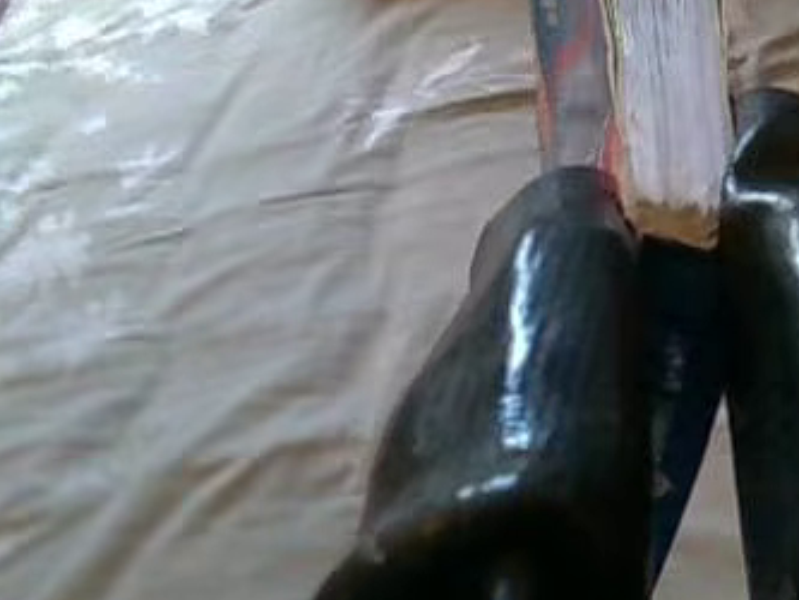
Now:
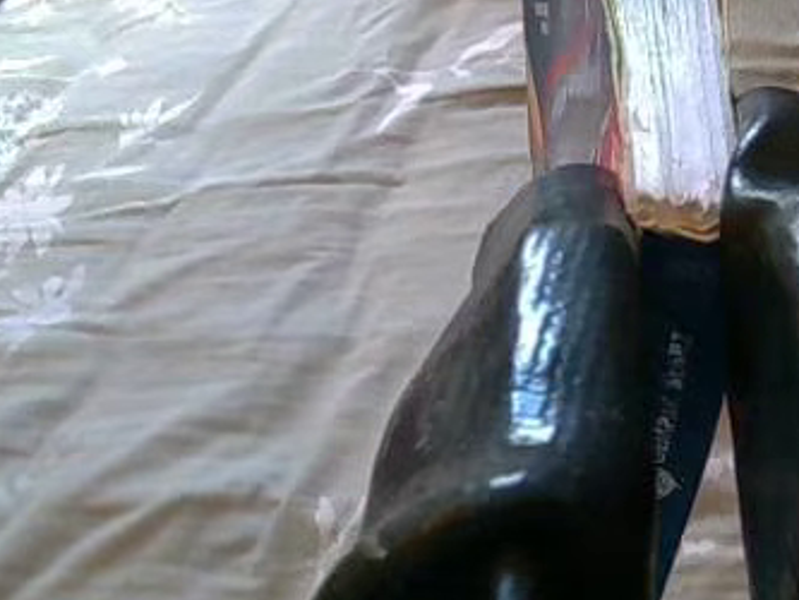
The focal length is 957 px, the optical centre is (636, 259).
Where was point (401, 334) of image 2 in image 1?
[431, 303]
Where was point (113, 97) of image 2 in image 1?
[103, 150]
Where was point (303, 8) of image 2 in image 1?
[265, 58]
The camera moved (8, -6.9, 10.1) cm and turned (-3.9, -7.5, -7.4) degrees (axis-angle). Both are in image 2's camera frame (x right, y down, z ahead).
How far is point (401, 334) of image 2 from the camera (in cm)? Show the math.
Match in image 1: (431, 303)
Lens distortion: small
With the camera's turn undone = (431, 303) rotated by (3.9, 7.5, 7.4) degrees = (559, 219)
Disparity in x = 559 − 401 = 158 px
Pixels from centre = 559 − 636 = -77 px
Depth = (focal length × move right − pixels from centre × move ahead) / disparity = (957 × 8 − (-77) × 10.1) / 158 = (7656 − (-777.7)) / 158 = 8433.7 / 158 = 53.4 cm
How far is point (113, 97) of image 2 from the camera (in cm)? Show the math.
Match in image 1: (103, 150)
Lens distortion: small
With the camera's turn undone = (103, 150) rotated by (3.9, 7.5, 7.4) degrees = (273, 35)
Disparity in x = 273 − 113 = 160 px
Pixels from centre = 273 − 636 = -363 px
Depth = (focal length × move right − pixels from centre × move ahead) / disparity = (957 × 8 − (-363) × 10.1) / 160 = (7656 − (-3666.3)) / 160 = 11322.3 / 160 = 70.8 cm
